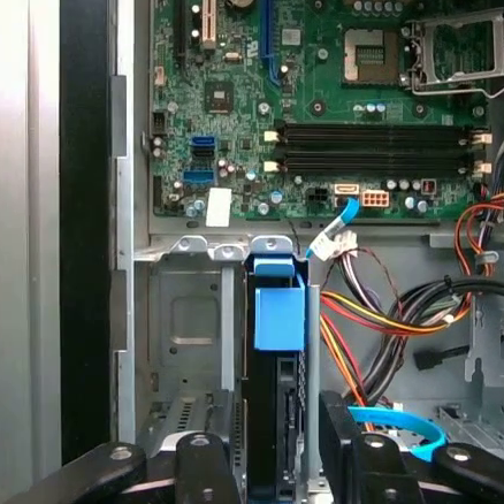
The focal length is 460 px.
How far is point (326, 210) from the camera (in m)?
0.330
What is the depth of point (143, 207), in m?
0.311
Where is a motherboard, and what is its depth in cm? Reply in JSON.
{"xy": [321, 77], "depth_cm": 32.9}
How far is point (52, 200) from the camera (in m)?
0.345
